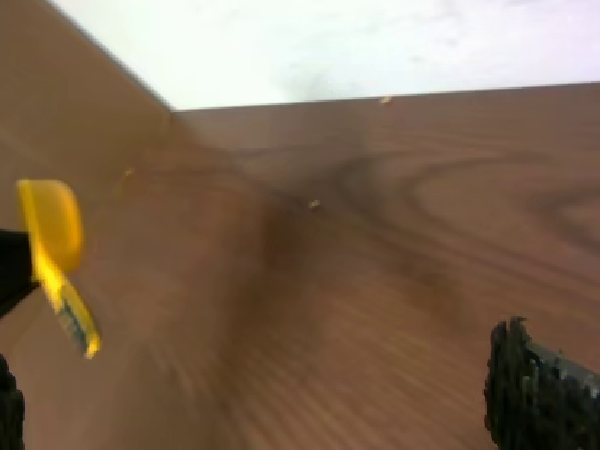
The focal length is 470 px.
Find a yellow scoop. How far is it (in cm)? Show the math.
Pixel: (47, 196)
Endpoints: (33, 273), (78, 264)
Size in pixels = sqrt((78 - 33)^2 + (273 - 264)^2) = 46 px
True size ≈ 2.8 cm
Distance from the camera = focal length * true size / size in pixels = 470 * 2.8 / 46 = 28.6 cm
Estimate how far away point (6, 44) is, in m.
0.76
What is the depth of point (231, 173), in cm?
61.8
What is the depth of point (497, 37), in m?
0.34
